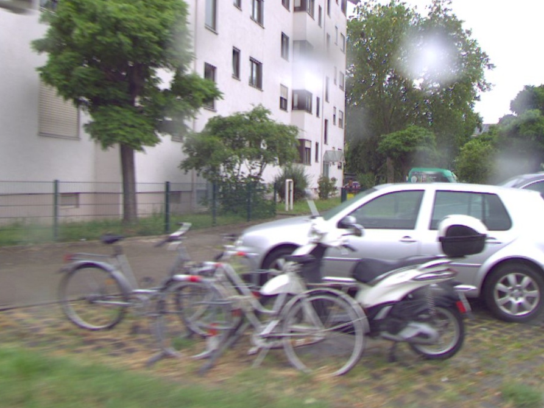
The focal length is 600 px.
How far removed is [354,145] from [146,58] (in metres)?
63.1

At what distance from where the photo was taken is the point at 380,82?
190 ft

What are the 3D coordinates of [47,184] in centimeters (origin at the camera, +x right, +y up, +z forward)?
(-543, 46, 1428)

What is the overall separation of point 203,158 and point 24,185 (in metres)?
5.63

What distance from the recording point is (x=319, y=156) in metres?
38.3

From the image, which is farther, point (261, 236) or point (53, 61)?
point (53, 61)

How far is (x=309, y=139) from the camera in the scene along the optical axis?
3578 cm

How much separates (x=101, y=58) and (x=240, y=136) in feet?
27.4

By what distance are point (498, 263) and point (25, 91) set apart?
1092cm

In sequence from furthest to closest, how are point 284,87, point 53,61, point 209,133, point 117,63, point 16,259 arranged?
point 284,87 > point 209,133 > point 117,63 > point 53,61 > point 16,259

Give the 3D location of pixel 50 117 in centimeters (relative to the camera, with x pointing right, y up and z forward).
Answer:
(-543, 205, 1448)

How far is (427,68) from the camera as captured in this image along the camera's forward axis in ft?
187

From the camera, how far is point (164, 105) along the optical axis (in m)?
11.9

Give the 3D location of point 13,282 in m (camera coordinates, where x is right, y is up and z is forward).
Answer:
(-3.09, -0.89, 7.07)

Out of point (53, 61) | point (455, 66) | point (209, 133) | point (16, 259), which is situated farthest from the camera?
point (455, 66)

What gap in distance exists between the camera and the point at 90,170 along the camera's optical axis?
1602cm

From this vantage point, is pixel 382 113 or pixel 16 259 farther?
pixel 382 113

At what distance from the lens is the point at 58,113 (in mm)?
14724

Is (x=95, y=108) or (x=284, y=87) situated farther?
(x=284, y=87)

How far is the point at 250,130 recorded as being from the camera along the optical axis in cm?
1822

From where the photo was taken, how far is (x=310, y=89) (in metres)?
35.4

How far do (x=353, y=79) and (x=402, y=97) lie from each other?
9.59 metres

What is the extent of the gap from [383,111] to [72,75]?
173ft
